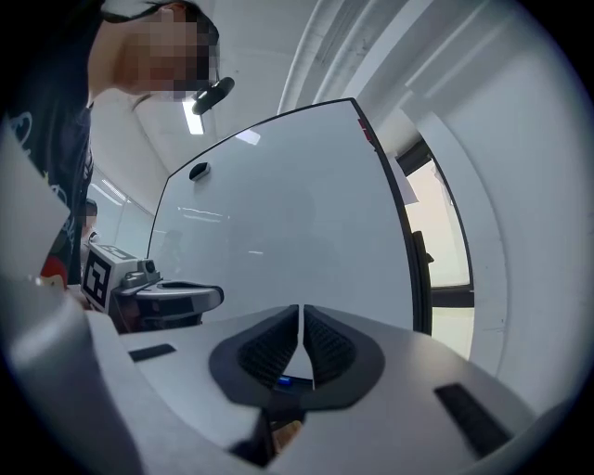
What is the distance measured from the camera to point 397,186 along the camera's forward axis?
0.927 feet

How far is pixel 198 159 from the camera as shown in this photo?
63.5 cm

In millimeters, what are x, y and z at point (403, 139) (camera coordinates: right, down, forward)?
(632, -589, 622)

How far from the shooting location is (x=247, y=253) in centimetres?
37.0

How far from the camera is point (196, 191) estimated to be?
541 millimetres

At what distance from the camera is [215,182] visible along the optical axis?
0.504 m

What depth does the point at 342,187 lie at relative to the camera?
0.329 metres

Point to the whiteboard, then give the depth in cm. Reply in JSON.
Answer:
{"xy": [279, 205], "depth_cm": 37.4}

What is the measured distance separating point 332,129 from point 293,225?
355mm

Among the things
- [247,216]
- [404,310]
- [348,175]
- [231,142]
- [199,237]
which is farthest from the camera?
[231,142]

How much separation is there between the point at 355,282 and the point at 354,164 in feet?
0.976

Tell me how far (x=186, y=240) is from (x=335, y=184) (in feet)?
1.937

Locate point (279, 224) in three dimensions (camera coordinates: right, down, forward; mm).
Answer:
(-48, -32, 359)

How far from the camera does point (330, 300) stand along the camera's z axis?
27.7 centimetres

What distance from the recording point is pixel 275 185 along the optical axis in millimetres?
397

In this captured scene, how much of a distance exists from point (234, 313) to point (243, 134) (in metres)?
0.715

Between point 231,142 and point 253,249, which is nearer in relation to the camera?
point 253,249

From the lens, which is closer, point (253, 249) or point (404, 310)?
point (404, 310)
